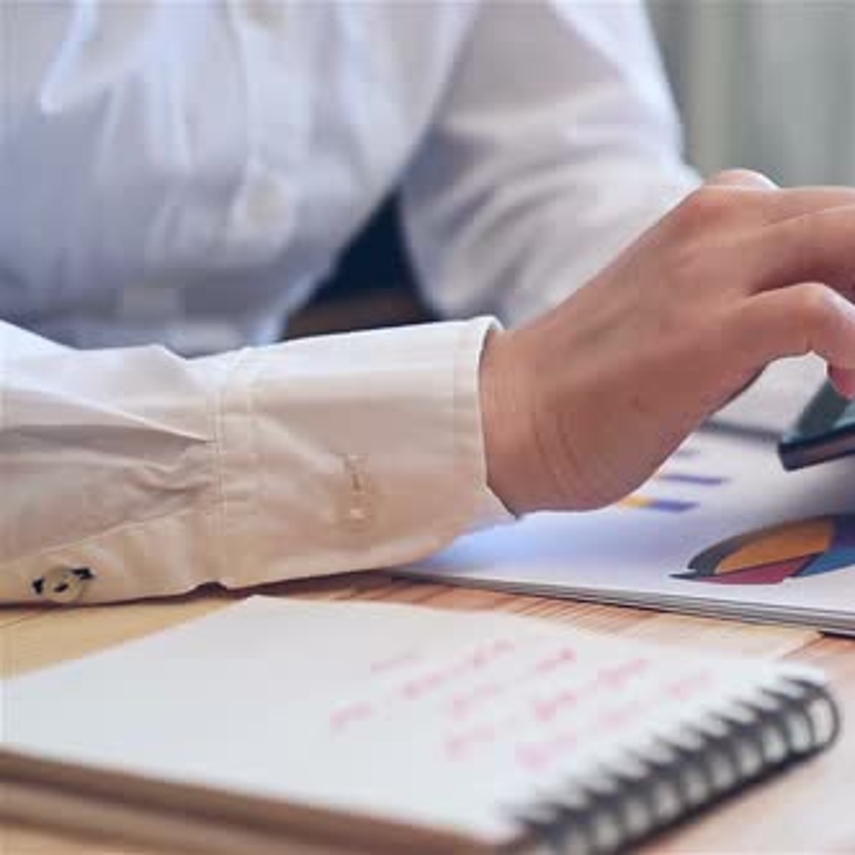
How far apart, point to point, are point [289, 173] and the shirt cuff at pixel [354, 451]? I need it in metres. 0.305 m.
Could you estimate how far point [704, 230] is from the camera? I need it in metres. 0.828 m.
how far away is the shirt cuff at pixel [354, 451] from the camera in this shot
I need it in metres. 0.823 m.
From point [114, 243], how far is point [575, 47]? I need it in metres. 0.235 m.
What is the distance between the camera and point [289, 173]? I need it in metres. 1.101 m.
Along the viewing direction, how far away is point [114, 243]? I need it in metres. 1.055 m.
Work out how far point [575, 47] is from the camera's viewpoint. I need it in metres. 1.199 m.
